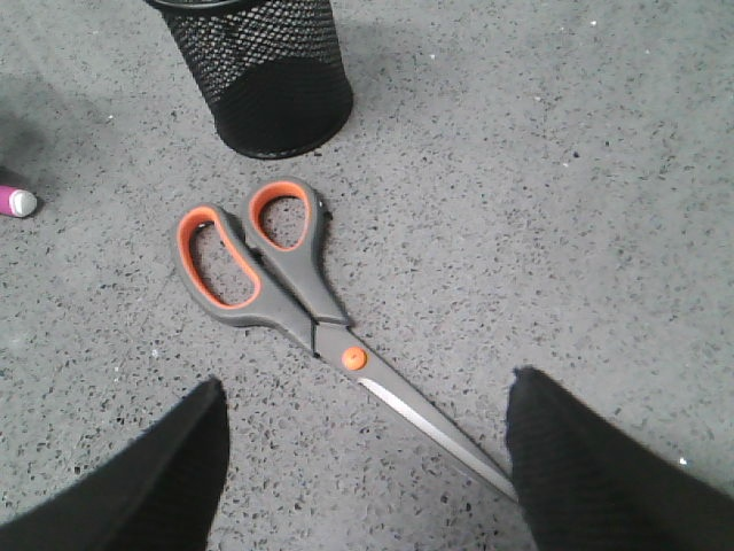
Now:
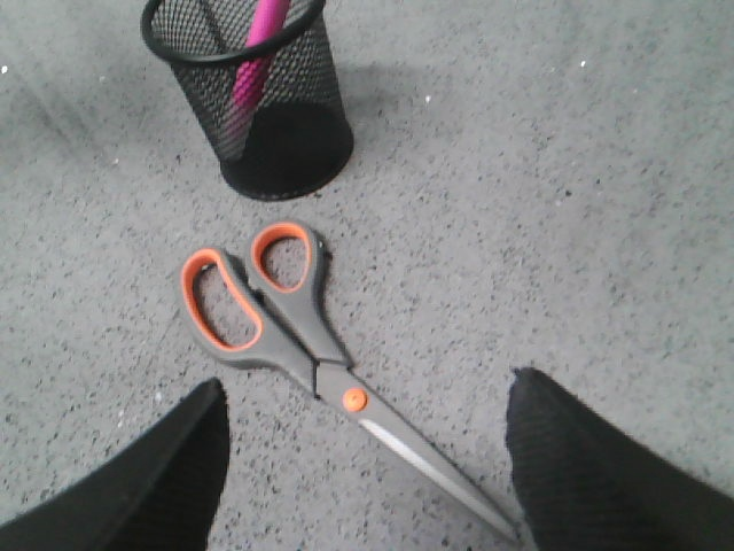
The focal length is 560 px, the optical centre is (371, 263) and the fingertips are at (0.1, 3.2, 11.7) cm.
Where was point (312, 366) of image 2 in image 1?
[311, 325]
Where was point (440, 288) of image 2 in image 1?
[443, 249]
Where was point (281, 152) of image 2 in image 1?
[279, 108]
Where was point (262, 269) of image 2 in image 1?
[260, 228]
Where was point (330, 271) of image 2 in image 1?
[330, 231]
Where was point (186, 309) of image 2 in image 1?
[182, 267]
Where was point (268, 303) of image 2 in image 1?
[267, 262]
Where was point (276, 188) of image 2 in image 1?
[274, 146]
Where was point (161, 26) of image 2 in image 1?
out of view
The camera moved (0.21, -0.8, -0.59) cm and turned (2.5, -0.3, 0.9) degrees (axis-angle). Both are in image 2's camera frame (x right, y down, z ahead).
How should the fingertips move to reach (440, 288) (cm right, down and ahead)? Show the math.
Match in image 1: (443, 249)
Lens distortion: small
Without the rotation = (443, 249) rotated by (-2.5, 0.3, -0.9) degrees = (446, 272)
Disparity in y = 272 − 288 = -16 px
Pixels from centre = 272 − 263 = 9 px
Depth = (focal length × move down − pixels from centre × move ahead) / disparity = (560 × (-0.8) − 9 × (-0.59)) / (-16) = (-448 − (-5.31)) / (-16) = -442.69 / (-16) = 27.7 cm
Right of the camera = (x − centre x) × depth / focal length = (440 − 371) × 27.7 / 560 = 3.4 cm
Down from the camera = (y − centre y) × depth / focal length = (288 − 263) × 27.7 / 560 = 1.2 cm
From the fingertips = (right, down, depth) − fingertips = (3.4, 1.2, 27.7) − (0.1, 3.2, 11.7) = (3.3, -2.0, 16.0) cm
If I closed now, would that point be between the fingertips? no
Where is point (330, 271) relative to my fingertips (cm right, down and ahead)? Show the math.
Match in image 1: (330, 231)
Lens distortion: small
Without the rotation = (330, 231) rotated by (-2.5, 0.3, -0.9) degrees = (333, 256)
Disparity in y = 256 − 271 = -15 px
Pixels from centre = 256 − 263 = -7 px
Depth = (focal length × move down − pixels from centre × move ahead) / disparity = (560 × (-0.8) − (-7) × (-0.59)) / (-15) = (-448 − 4.13) / (-15) = -452.13 / (-15) = 30.1 cm
Right of the camera = (x − centre x) × depth / focal length = (330 − 371) × 30.1 / 560 = -2.2 cm
Down from the camera = (y − centre y) × depth / focal length = (271 − 263) × 30.1 / 560 = 0.4 cm
From the fingertips = (right, down, depth) − fingertips = (-2.2, 0.4, 30.1) − (0.1, 3.2, 11.7) = (-2.3, -2.8, 18.4) cm
If I closed now, would that point be between the fingertips? no
